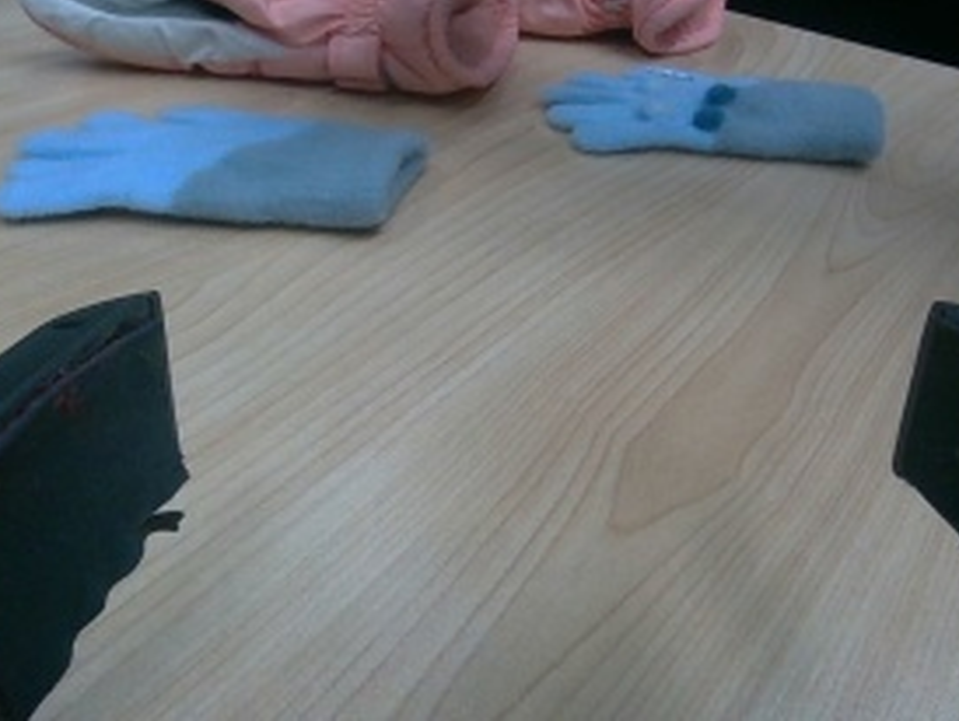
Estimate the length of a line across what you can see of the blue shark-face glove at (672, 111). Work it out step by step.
Physical size: about 13.0 cm
Opposite edges: (547, 106), (882, 121)
Size in pixels = sqrt((882 - 547)^2 + (121 - 106)^2) = 335 px
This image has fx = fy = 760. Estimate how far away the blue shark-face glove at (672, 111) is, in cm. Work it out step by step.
Distance from the camera = focal length * physical size / size in pixels = 760 * 13.0 / 335 = 29.5 cm
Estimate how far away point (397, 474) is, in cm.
16.2
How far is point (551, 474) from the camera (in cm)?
16.4
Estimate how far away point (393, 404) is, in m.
0.179
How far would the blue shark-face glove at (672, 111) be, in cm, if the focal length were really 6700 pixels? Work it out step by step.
Distance from the camera = focal length * physical size / size in pixels = 6700 * 13.0 / 335 = 260.0 cm
